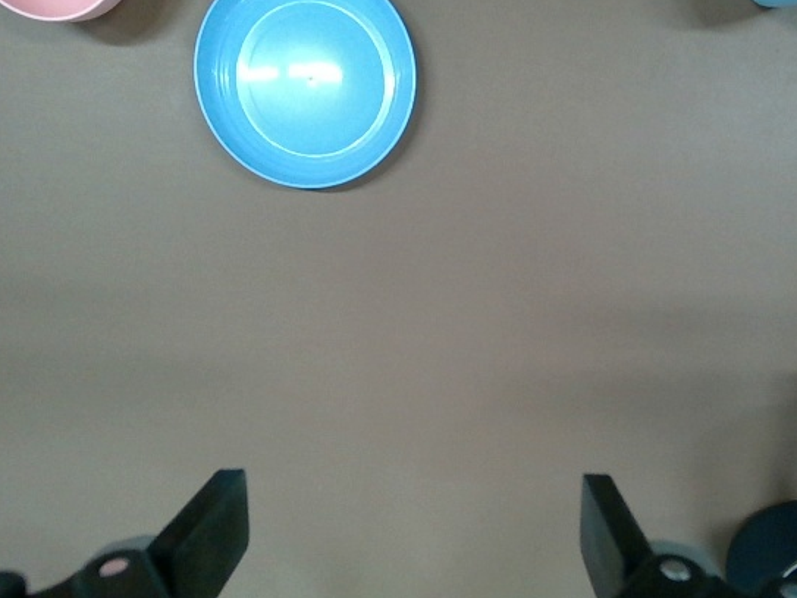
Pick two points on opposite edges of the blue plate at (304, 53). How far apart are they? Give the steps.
Actual size ≈ 19.8 cm
Edge pixels: (194, 72), (414, 72)
Apparent size = 414 - 194 = 220 px
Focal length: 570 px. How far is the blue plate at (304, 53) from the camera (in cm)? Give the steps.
Depth = focal length * actual size / apparent size = 570 * 19.8 / 220 = 51.3 cm
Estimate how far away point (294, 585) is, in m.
0.64
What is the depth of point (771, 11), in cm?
52.2
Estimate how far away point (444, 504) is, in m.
0.62
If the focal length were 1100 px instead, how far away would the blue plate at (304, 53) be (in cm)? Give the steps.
Depth = focal length * actual size / apparent size = 1100 * 19.8 / 220 = 99.0 cm
